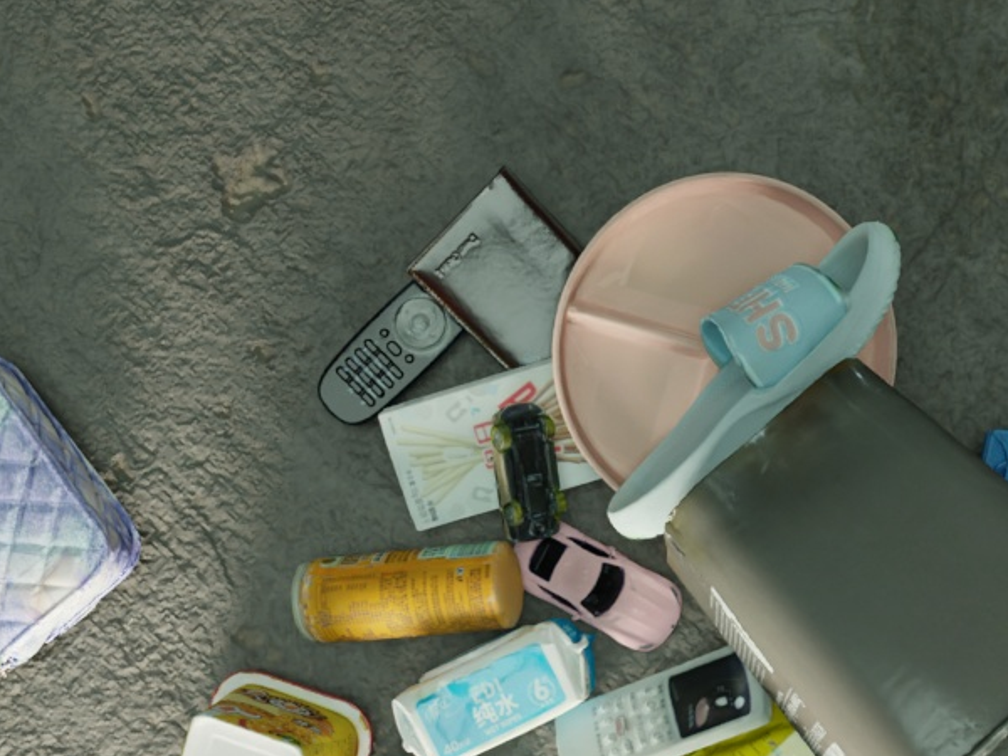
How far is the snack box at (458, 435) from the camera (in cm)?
103.6
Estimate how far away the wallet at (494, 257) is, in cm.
103.2
